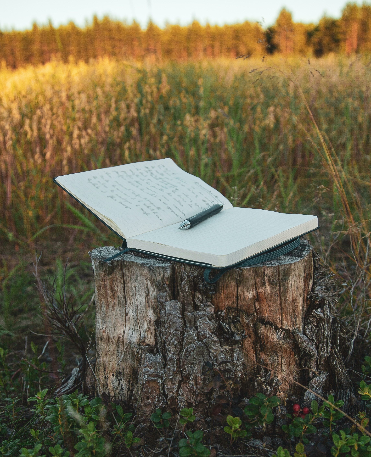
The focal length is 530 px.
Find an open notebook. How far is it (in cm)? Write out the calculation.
Pixel: (172, 202)
Edge pixels: (55, 182), (315, 228)
Size in the image = sqrt((315 - 55)^2 + (228 - 182)^2) = 264 px
Physical size: about 34.6 cm
Depth = focal length * physical size / size in the image = 530 * 34.6 / 264 = 69.5 cm
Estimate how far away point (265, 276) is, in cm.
63.4
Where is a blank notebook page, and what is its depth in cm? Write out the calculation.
Pixel: (225, 235)
Edge pixels: (128, 246), (317, 223)
Size in the image = sqrt((317 - 128)^2 + (246 - 223)^2) = 190 px
Physical size: about 23.4 cm
Depth = focal length * physical size / size in the image = 530 * 23.4 / 190 = 65.3 cm
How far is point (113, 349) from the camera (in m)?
0.690
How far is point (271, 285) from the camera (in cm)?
63.8
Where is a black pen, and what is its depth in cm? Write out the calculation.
Pixel: (200, 217)
Edge pixels: (178, 228), (222, 205)
Size in the image = sqrt((222 - 178)^2 + (228 - 205)^2) = 50 px
Physical size: about 6.5 cm
Depth = focal length * physical size / size in the image = 530 * 6.5 / 50 = 68.9 cm
